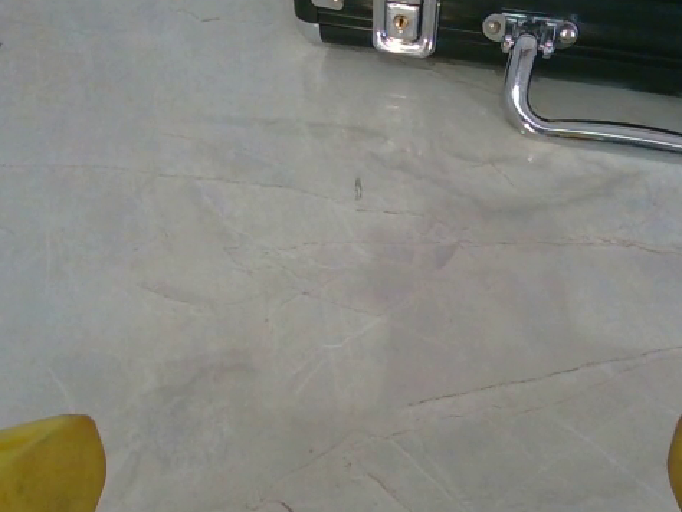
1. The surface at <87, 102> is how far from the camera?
around 9.5in
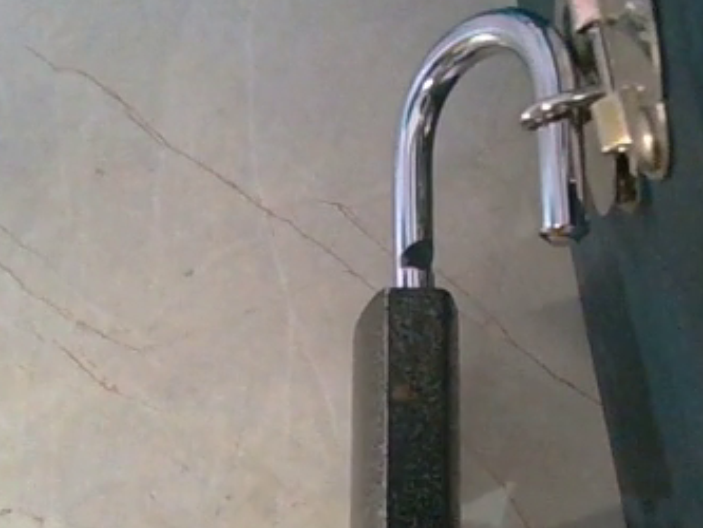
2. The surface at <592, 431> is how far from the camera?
around 4.7in
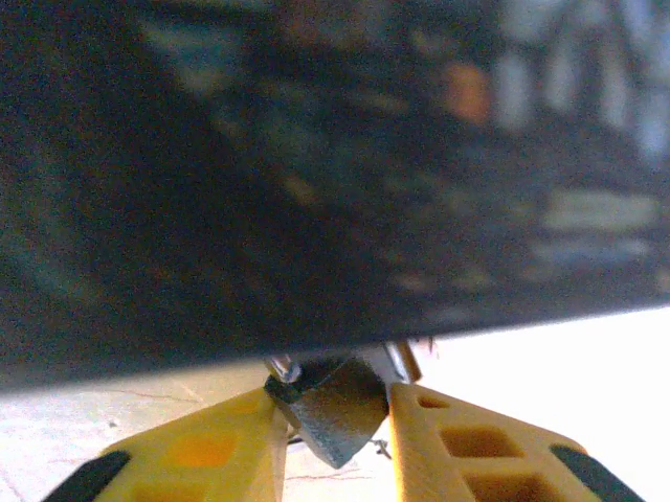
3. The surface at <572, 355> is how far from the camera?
around 5.0in
